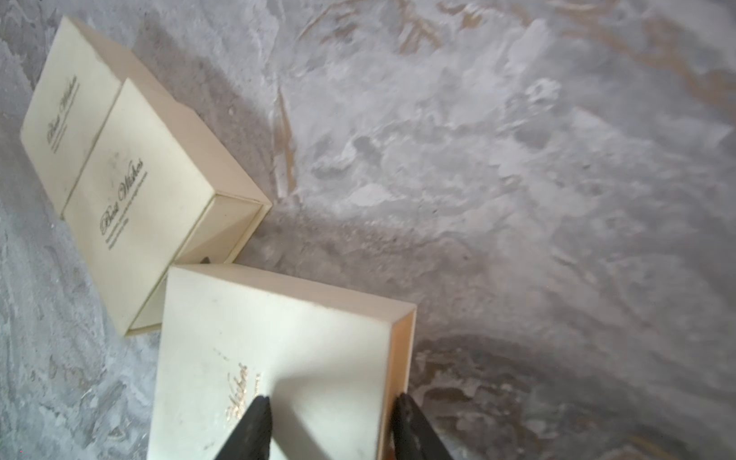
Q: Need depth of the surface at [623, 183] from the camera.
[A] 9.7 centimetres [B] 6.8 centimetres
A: [A]
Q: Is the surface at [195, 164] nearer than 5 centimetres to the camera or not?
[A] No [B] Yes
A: [A]
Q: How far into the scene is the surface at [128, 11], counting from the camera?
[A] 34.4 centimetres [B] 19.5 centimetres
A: [B]
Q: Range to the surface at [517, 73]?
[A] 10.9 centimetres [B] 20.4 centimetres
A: [A]
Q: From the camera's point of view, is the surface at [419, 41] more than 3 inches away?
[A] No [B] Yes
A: [B]
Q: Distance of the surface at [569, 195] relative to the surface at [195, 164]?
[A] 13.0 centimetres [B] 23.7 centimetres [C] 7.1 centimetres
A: [A]
